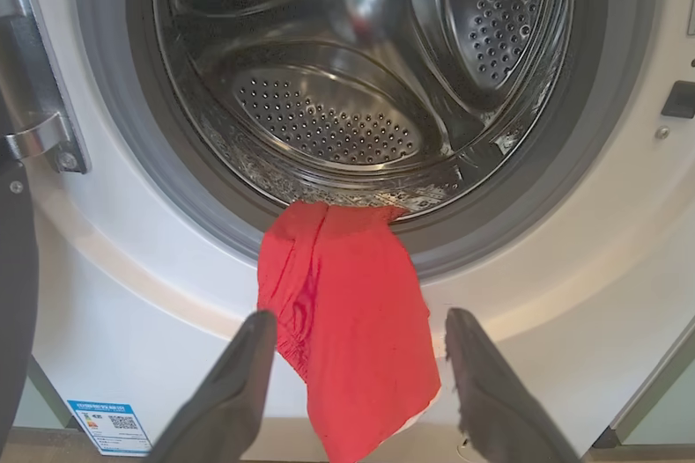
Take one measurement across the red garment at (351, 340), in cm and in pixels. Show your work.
True span ~ 21.4 cm
Edge pixels: (317, 203), (377, 445)
Apparent span = sqrt((377 - 317)**2 + (445 - 203)**2) = 249 px
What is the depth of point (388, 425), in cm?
36.4
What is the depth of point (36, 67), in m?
0.25
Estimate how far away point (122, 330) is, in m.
0.38
